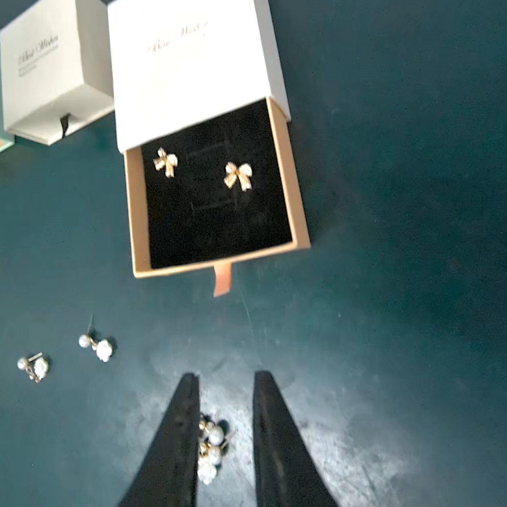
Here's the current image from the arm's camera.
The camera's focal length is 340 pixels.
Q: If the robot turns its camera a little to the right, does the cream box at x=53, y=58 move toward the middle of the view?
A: no
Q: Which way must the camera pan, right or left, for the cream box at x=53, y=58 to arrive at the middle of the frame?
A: left
